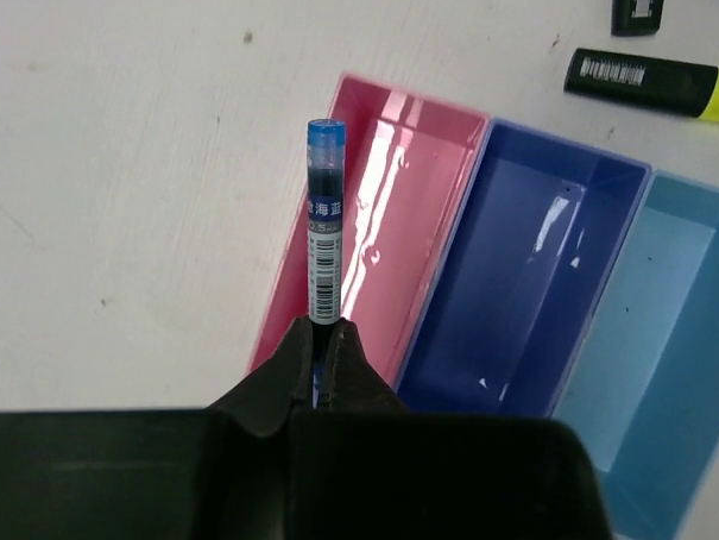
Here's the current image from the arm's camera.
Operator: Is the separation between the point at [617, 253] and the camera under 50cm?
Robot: Yes
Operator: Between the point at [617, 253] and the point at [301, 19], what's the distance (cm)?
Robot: 23cm
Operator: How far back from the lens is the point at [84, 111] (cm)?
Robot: 32cm
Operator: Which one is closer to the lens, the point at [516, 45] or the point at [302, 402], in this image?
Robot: The point at [302, 402]
